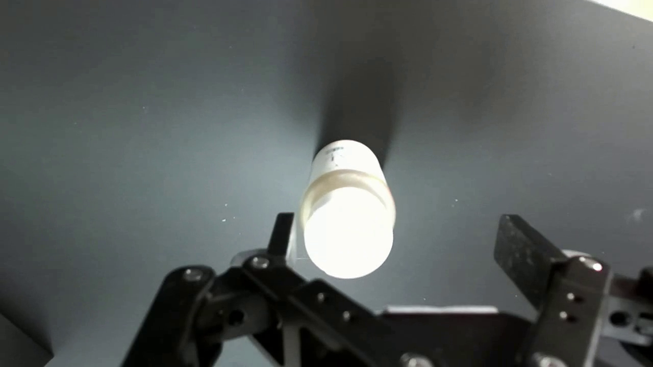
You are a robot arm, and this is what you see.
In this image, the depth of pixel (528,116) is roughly 25.9 cm.
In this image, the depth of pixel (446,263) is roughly 29.6 cm.
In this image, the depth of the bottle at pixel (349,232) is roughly 17.0 cm.
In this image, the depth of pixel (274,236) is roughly 13.5 cm.
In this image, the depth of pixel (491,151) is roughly 26.7 cm.
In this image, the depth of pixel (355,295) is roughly 30.7 cm.
